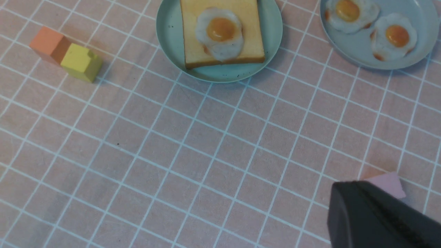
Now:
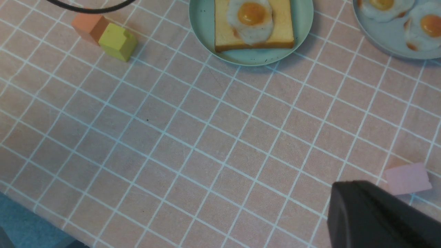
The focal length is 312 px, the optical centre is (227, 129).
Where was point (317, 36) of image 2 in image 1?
[287, 50]
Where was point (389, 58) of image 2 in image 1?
[358, 68]
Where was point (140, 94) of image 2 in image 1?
[109, 117]
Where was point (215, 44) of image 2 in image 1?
[185, 62]
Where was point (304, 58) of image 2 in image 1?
[275, 72]
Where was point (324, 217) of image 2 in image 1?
[305, 232]
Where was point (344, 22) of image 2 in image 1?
[312, 35]
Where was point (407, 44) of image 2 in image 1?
[374, 54]
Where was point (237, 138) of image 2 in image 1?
[213, 157]
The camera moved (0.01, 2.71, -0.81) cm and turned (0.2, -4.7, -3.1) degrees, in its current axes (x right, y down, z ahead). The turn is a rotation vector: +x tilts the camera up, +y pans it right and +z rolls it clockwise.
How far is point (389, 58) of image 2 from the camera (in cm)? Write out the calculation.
Match in image 1: (358, 68)
Lens distortion: small
With the camera's turn undone = (358, 68) rotated by (-0.2, 4.7, 3.1) degrees = (392, 75)
Disparity in y = 75 - 58 = 17 px
Pixels from centre = 75 - 129 = -54 px
Depth = (focal length * move down - pixels from centre * move ahead) / disparity = (312 * 2.71 - (-54) * (-0.81)) / 17 = (845.52 - 43.74) / 17 = 801.78 / 17 = 47.2 cm
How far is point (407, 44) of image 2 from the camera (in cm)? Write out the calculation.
Match in image 1: (374, 54)
Lens distortion: small
With the camera's turn undone = (374, 54) rotated by (-0.2, 4.7, 3.1) degrees = (411, 61)
Disparity in y = 61 - 44 = 17 px
Pixels from centre = 61 - 129 = -68 px
Depth = (focal length * move down - pixels from centre * move ahead) / disparity = (312 * 2.71 - (-68) * (-0.81)) / 17 = (845.52 - 55.08) / 17 = 790.44 / 17 = 46.5 cm
